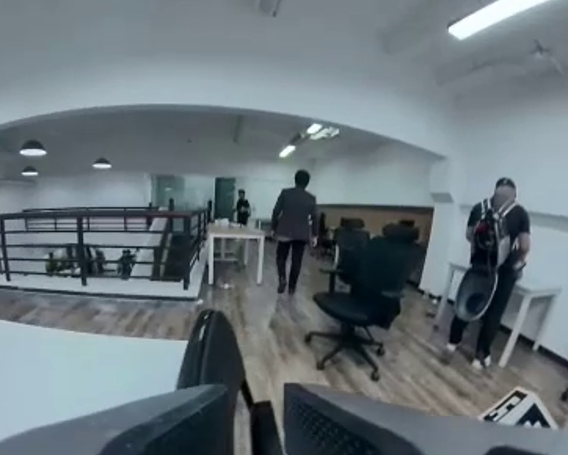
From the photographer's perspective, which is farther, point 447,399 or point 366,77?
point 366,77

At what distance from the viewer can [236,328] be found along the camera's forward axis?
6.679 ft

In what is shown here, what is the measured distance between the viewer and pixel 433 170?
11.762 ft

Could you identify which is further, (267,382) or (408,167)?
(408,167)

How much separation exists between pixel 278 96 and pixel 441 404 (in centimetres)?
321.3

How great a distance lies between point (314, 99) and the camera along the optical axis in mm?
2740

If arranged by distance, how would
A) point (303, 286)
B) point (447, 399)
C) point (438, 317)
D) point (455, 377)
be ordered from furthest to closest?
1. point (303, 286)
2. point (438, 317)
3. point (455, 377)
4. point (447, 399)

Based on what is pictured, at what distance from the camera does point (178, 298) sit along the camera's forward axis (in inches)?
97.25

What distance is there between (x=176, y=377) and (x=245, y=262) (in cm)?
414.7

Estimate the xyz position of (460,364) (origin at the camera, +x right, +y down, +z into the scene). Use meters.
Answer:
(1.616, 1.134, 1.663)

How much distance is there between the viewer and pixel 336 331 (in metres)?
2.18

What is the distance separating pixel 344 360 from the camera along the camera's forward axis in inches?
66.85

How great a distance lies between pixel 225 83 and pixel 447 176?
328.9cm

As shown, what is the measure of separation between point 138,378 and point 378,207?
5.47m

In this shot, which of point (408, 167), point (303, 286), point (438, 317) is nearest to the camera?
point (438, 317)

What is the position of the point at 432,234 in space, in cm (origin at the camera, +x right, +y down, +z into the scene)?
(244.6, 5.1, 368.5)

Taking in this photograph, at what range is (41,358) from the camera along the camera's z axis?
320mm

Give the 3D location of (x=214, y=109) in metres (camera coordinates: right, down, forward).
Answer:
(-0.761, -1.381, 2.575)

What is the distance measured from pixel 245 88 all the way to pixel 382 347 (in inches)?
116.45

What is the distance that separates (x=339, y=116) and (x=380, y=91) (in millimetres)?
746

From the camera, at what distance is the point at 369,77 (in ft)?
9.46

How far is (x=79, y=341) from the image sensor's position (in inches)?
16.22

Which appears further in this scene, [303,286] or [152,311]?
[303,286]
